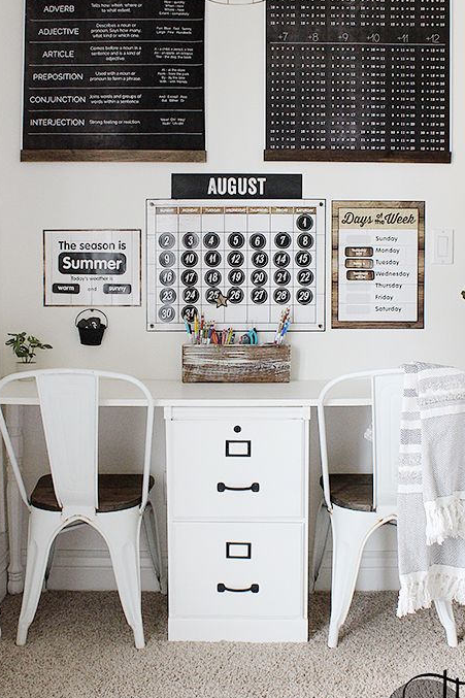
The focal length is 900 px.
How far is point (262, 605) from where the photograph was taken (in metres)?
2.83

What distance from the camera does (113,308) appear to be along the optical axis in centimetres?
324

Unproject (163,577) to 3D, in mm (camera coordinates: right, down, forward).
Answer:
(-245, 810, 3247)

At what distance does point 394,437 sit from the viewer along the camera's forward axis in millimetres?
2699

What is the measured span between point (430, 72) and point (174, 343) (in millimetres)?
1325

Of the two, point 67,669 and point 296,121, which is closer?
point 67,669

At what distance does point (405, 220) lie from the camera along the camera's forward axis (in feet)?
10.6

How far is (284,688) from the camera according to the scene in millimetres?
2527

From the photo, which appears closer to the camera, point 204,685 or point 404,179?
point 204,685

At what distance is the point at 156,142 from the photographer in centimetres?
315

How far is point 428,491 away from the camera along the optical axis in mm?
2539

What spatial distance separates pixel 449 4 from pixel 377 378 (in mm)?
1421

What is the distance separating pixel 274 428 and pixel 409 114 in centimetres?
125

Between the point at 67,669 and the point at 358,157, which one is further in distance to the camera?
the point at 358,157

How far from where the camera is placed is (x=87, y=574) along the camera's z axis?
10.8 ft

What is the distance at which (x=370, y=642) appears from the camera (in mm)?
2822

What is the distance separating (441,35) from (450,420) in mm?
1448

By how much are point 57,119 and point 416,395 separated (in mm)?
1589

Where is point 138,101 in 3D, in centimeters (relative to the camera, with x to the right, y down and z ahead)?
(-33, -87, 314)

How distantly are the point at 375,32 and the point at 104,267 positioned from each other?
127 centimetres

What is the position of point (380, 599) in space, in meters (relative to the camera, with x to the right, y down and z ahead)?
(0.52, 0.87, 3.19)
